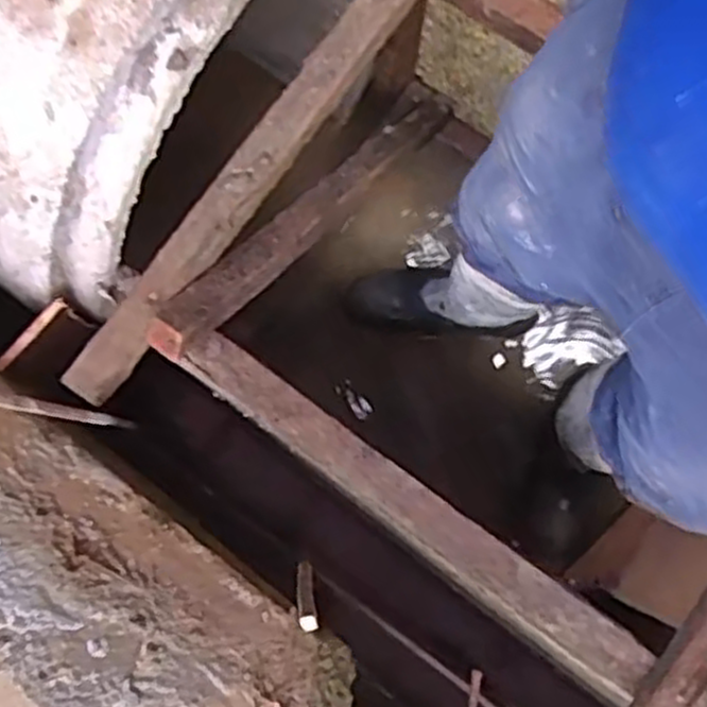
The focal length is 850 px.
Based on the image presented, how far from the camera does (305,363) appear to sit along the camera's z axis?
1.37 m

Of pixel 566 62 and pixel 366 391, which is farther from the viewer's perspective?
pixel 366 391

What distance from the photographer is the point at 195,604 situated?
2.650 ft

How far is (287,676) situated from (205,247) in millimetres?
443

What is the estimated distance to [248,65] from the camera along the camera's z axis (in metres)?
1.30

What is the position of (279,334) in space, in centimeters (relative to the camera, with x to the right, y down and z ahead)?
(-12.2, -2.9, 134.4)

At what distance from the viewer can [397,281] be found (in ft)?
4.40

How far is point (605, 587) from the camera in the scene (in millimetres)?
1257

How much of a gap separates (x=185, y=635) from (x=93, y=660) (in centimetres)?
8.7

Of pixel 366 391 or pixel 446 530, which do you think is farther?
pixel 366 391

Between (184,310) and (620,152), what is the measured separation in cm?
56.4

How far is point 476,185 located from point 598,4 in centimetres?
23.0

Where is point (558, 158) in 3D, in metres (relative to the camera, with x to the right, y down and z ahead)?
(0.161, -0.155, 0.684)

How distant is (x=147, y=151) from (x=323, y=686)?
0.55m

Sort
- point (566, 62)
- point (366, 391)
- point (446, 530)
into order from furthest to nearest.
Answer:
point (366, 391) → point (446, 530) → point (566, 62)

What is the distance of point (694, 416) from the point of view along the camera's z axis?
69.1cm

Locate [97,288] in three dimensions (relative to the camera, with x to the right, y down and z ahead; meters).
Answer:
(-0.293, -0.074, 0.946)

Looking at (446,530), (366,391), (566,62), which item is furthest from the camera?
(366,391)

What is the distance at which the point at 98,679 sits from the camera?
0.78 meters

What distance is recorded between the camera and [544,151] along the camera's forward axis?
70.1 cm

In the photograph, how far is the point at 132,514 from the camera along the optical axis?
82.5 centimetres

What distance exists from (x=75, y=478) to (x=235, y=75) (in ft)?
2.40
